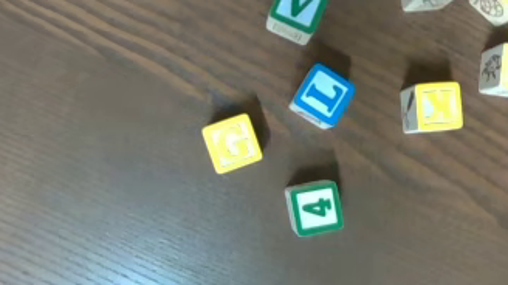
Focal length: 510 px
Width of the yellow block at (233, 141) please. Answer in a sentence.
From the image, the width of the yellow block at (233, 141) is estimated at 3.0 cm.

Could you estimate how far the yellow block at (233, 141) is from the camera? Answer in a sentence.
The z-distance from the camera to the yellow block at (233, 141) is 31.1 cm.

